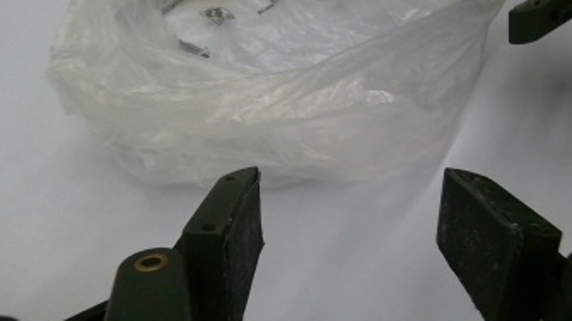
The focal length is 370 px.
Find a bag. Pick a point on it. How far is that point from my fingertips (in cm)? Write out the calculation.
Where the fingertips would meet: pixel (347, 198), depth ≈ 11.2 cm
Bag: pixel (294, 98), depth ≈ 17.3 cm
Ahead = object depth - fingertip depth = 17.3 - 11.2 = 6.1 cm
Right of the fingertips ≈ -1.9 cm
Down from the fingertips ≈ -4.5 cm
Total distance = sqrt(ahead^2 + right^2 + down^2) = sqrt(6.1^2 + (-1.9)^2 + (-4.5)^2) = 7.8 cm
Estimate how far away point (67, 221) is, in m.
0.183
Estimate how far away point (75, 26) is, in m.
0.185
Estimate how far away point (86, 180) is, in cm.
19.4
